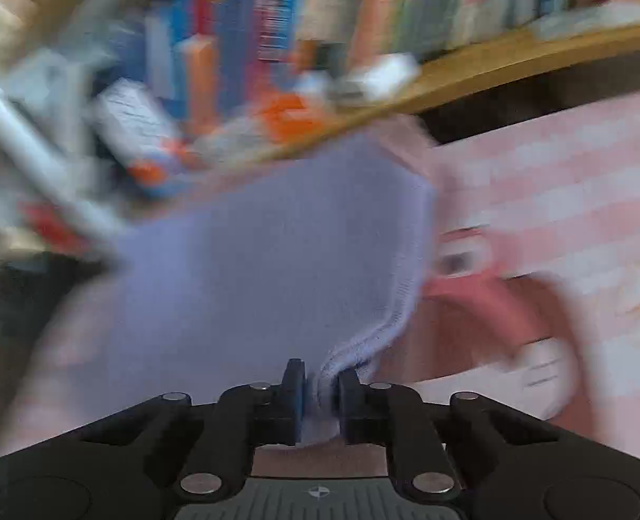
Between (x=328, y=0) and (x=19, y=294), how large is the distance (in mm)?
662

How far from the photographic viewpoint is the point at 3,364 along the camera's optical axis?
1.426 feet

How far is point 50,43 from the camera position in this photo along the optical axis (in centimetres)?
35.0

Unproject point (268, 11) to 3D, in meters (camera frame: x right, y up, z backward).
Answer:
(-0.047, 0.232, -0.312)

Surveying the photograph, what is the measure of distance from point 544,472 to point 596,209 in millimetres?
183

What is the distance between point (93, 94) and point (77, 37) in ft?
0.451

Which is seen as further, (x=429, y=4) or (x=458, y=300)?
(x=429, y=4)

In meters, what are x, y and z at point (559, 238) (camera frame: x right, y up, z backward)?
(0.128, 0.012, -0.183)

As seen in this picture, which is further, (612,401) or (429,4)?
(429,4)

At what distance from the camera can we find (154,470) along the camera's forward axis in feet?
0.193

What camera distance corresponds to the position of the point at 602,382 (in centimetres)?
12.4

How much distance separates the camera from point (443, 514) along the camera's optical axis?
4.7 centimetres

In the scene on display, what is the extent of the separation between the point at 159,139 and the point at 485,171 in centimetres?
34.3

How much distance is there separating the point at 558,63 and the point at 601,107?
0.049 metres

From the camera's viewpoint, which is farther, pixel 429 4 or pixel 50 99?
pixel 50 99

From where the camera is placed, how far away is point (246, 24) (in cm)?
32.6

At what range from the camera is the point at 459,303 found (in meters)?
0.196

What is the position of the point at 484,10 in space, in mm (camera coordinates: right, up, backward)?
(147, 224, -278)

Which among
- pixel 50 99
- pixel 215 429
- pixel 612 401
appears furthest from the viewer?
pixel 50 99

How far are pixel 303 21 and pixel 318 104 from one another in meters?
0.085

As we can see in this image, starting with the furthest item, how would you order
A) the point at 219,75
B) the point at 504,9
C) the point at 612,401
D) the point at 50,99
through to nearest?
1. the point at 50,99
2. the point at 219,75
3. the point at 504,9
4. the point at 612,401

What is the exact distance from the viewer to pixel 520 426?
0.069 meters

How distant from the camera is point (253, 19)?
321 mm
